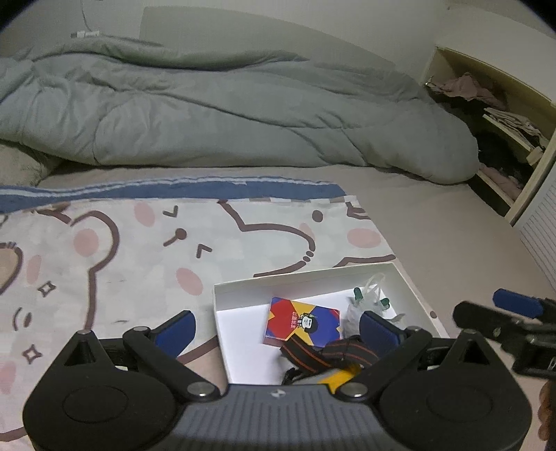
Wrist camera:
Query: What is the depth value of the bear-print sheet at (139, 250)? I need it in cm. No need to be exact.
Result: about 33 cm
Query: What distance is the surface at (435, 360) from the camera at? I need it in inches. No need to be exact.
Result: about 3 in
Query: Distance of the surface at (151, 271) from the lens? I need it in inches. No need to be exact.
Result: about 13 in
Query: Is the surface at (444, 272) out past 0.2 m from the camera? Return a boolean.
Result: true
